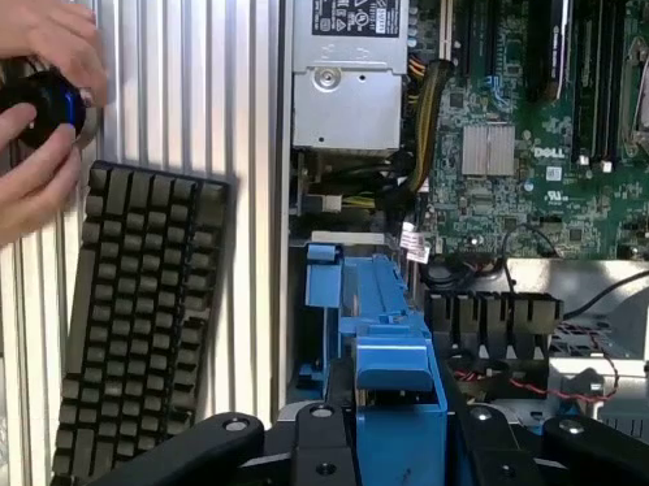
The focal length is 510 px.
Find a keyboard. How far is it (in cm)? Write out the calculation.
Position in the image: (129, 316)
Edges: (72, 330), (204, 347)
Span in pixels = √((204 − 72)² + (347 − 330)²) = 133 px
Actual span ≈ 11.8 cm
Depth = focal length × actual span ÷ span in pixels = 510 × 11.8 ÷ 133 = 45.2 cm
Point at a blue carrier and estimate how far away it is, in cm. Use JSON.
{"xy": [397, 421], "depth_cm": 11.5}
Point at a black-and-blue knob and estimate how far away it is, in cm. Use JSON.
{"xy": [38, 109], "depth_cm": 42.2}
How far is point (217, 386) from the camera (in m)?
0.489
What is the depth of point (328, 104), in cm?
30.1
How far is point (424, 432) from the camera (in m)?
0.114
